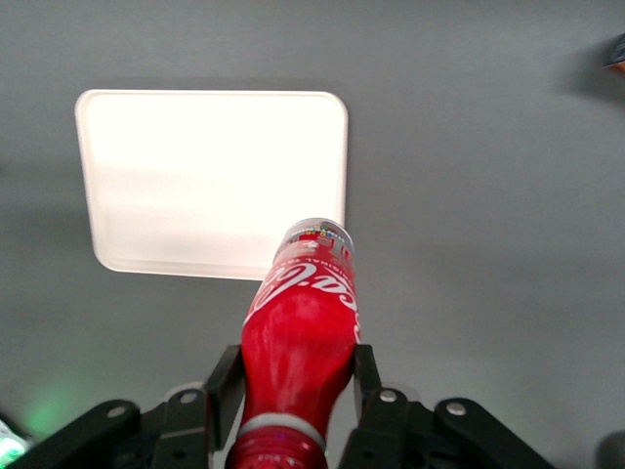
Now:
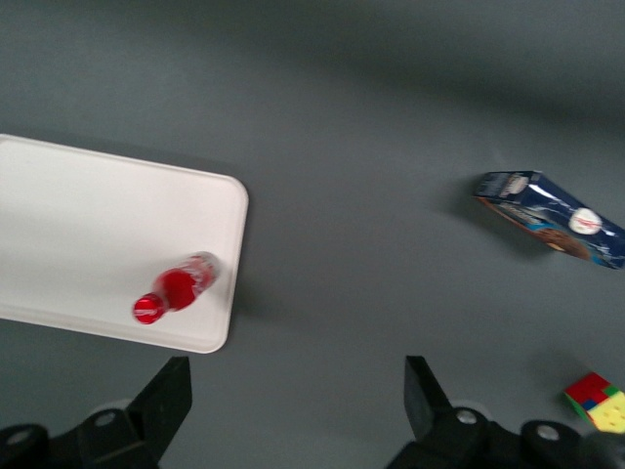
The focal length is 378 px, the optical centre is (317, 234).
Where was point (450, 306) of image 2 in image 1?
[584, 199]
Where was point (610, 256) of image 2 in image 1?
out of view
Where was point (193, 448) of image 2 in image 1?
hidden
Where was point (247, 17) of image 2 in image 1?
out of view
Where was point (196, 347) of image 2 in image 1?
hidden
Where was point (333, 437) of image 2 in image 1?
[461, 354]
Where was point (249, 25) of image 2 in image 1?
out of view
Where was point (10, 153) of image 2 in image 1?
[105, 108]
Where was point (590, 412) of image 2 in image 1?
out of view
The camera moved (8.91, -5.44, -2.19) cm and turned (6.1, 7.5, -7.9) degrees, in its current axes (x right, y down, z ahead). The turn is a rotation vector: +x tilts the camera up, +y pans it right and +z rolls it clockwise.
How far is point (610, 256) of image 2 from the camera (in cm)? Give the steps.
In image 1: out of view, so can't triangulate
Depth by eye ~ 43.2 cm
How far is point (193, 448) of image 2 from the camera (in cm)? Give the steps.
In image 1: hidden, so can't triangulate
Depth by eye ~ 59.6 cm
